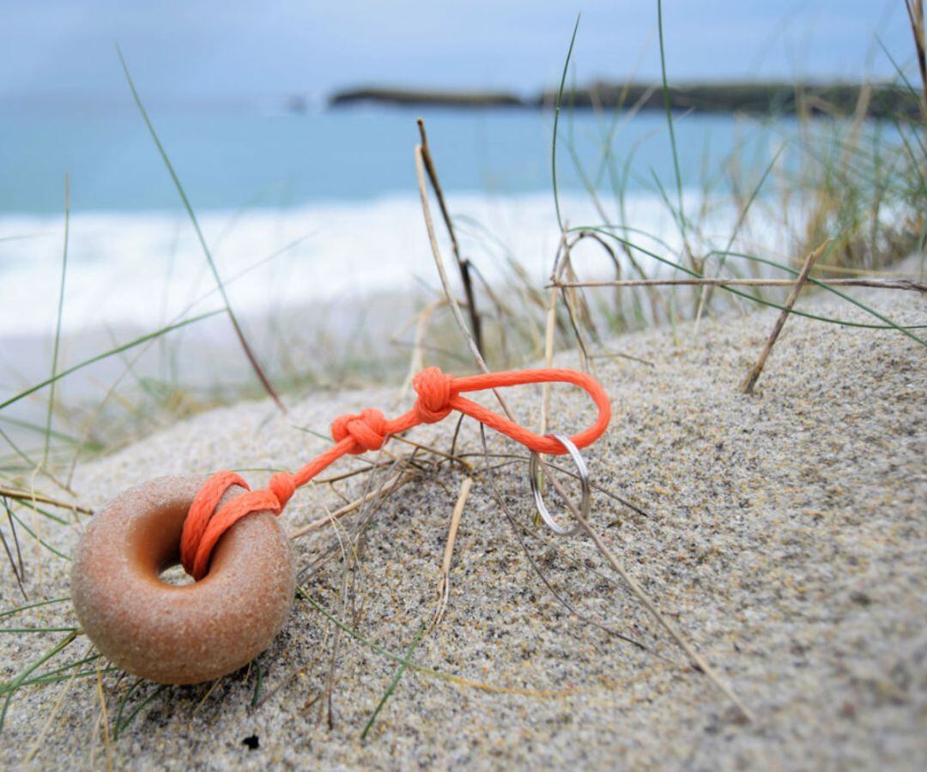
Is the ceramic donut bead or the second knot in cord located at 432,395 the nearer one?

ceramic donut bead

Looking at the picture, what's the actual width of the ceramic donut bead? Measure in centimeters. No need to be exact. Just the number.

5

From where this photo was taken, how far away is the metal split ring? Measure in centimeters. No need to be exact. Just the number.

24

